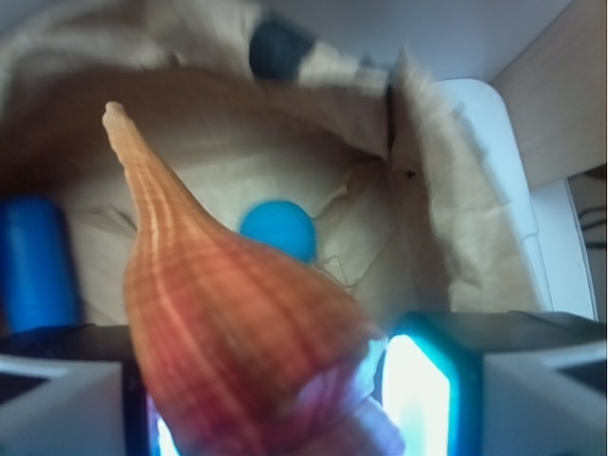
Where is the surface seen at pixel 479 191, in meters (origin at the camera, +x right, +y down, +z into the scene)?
(0.051, -0.011, 0.082)

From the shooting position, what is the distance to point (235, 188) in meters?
0.18

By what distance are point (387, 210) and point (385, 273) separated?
0.04 metres

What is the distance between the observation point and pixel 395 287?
0.18 metres

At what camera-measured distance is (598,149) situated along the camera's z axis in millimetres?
142

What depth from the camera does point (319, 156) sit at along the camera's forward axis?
186 millimetres

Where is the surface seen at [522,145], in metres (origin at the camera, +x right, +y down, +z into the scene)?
(0.149, -0.055, 0.189)

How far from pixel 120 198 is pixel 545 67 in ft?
0.83

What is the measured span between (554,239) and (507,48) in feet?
0.40

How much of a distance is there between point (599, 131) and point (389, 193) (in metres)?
0.11

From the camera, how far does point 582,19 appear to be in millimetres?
127

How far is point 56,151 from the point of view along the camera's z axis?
160mm

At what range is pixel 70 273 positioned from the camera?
17.0cm

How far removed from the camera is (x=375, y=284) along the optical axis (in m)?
0.18

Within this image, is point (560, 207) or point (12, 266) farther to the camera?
point (560, 207)
